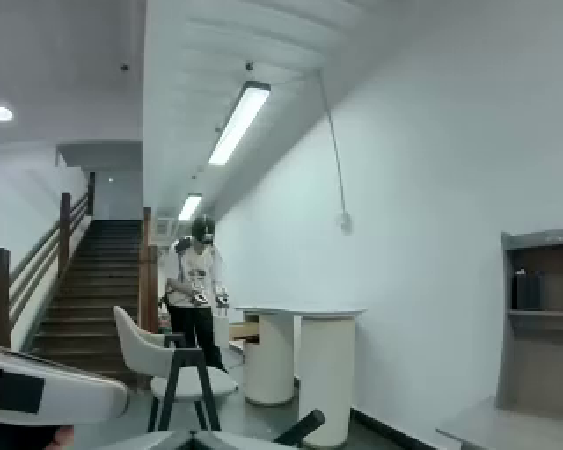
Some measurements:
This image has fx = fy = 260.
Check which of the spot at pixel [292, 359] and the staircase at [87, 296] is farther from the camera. staircase at [87, 296]
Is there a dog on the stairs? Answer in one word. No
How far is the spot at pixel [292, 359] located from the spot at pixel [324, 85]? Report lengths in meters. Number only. 2.1
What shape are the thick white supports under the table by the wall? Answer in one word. Cylindrical
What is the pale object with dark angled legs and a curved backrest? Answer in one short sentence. It is a chair.
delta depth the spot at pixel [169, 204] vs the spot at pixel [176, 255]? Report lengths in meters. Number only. 2.4
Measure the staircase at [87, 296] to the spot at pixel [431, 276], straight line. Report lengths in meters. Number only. 3.4
